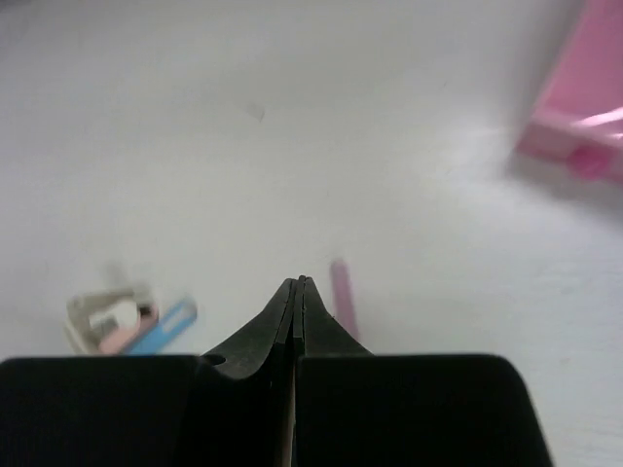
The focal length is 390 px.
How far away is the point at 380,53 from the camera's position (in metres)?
0.284

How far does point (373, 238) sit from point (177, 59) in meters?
0.248

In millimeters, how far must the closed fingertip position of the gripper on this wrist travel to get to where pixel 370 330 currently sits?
150

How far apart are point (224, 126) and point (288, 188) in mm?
84

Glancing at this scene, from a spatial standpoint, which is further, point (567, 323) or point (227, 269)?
point (227, 269)

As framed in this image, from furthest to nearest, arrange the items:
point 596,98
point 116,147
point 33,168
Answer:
point 33,168 > point 116,147 > point 596,98

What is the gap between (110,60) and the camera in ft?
1.268

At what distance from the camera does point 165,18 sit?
1.184ft

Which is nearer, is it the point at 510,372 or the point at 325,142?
the point at 510,372

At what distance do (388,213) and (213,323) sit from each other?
17.7cm

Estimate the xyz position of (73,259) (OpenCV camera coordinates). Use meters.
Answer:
(-0.251, 0.024, 0.399)

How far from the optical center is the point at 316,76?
302 millimetres

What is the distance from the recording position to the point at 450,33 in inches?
10.49

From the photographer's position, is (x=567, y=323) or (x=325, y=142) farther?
(x=325, y=142)

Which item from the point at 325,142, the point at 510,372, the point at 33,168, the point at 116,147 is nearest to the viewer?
the point at 510,372

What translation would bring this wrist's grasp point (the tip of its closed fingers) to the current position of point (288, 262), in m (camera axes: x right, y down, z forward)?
(-0.015, 0.001, 0.159)

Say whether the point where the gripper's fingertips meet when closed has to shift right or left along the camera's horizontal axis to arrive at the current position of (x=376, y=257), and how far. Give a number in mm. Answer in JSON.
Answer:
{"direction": "right", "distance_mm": 51}

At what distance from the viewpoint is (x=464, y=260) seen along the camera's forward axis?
10.25 inches

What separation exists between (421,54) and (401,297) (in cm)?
17.4

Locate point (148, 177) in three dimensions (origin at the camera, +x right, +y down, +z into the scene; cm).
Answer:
(-15.7, -5.6, 36.4)

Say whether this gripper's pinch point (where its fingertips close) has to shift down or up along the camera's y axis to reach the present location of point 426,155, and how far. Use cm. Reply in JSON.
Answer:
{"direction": "up", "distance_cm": 7.6}

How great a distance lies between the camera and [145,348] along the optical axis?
0.348 metres

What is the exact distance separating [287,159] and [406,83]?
106 millimetres

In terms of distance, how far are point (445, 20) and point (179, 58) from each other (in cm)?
23.3

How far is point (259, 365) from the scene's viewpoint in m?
0.069

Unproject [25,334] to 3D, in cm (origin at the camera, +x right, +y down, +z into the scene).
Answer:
(-32.1, 10.9, 42.5)

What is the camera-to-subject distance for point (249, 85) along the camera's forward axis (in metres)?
0.325
